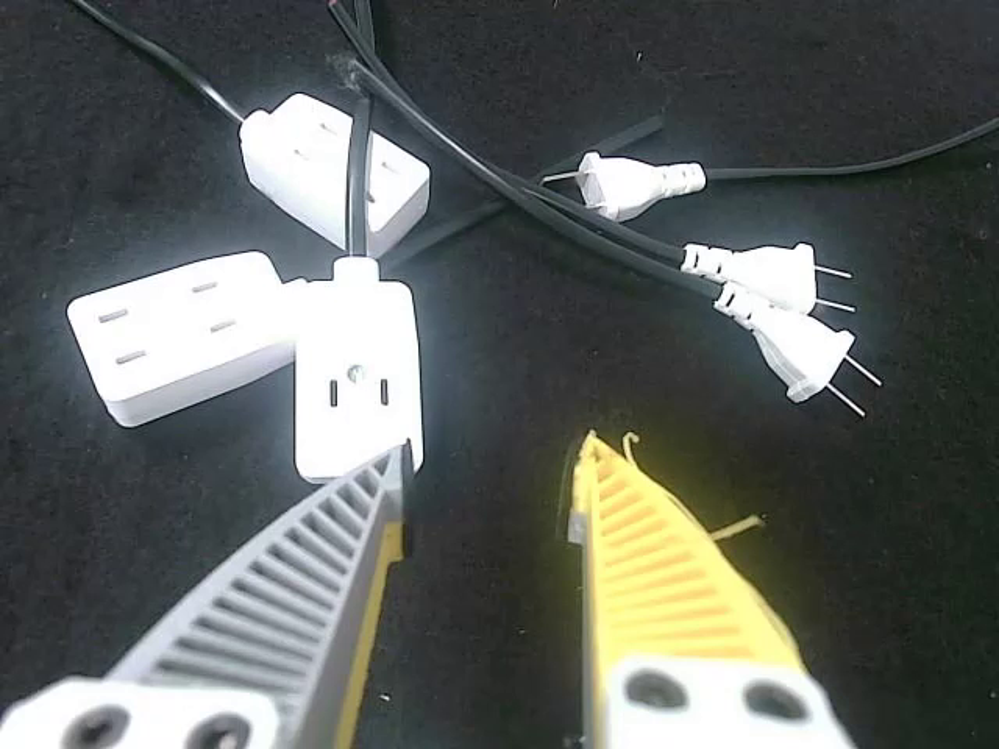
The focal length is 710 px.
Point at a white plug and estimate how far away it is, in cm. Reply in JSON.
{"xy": [359, 409], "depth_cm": 16.5}
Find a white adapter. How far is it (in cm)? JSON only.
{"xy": [178, 336], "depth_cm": 17.0}
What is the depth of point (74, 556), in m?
0.165
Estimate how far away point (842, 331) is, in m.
0.218
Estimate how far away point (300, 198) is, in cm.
19.8
